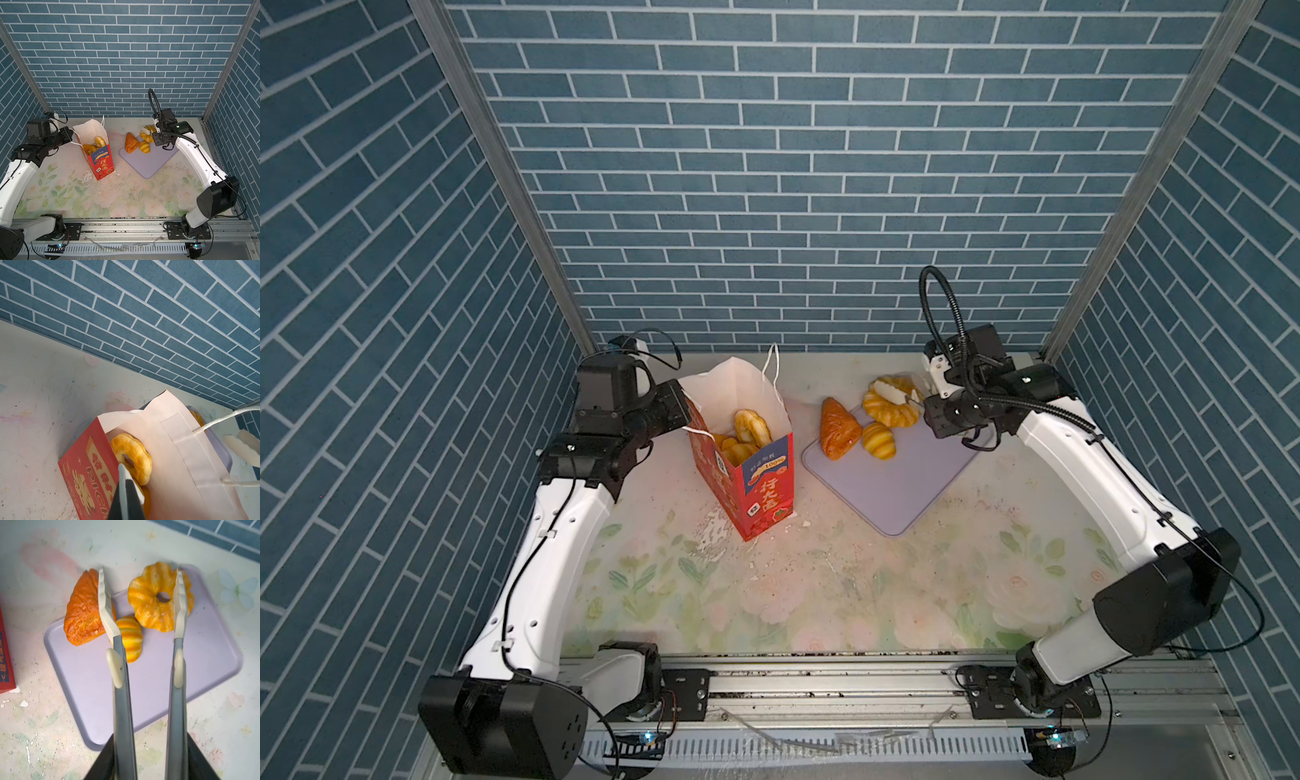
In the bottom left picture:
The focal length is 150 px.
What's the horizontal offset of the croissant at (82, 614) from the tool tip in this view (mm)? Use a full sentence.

Centering the tool tip on the croissant at (82, 614) calls for a sideways translation of 120 mm to the left.

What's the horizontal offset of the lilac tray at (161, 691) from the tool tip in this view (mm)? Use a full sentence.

Centering the tool tip on the lilac tray at (161, 691) calls for a sideways translation of 33 mm to the right.

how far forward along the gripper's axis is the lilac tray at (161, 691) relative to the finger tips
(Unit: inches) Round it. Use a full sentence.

Projected onto the approach axis, the distance from the fingertips to the lilac tray at (161, 691) comes to 8 in.

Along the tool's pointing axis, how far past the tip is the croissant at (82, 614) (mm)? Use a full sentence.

Only counting the approach direction, the croissant at (82, 614) is forward of the fingertip plane by 221 mm.

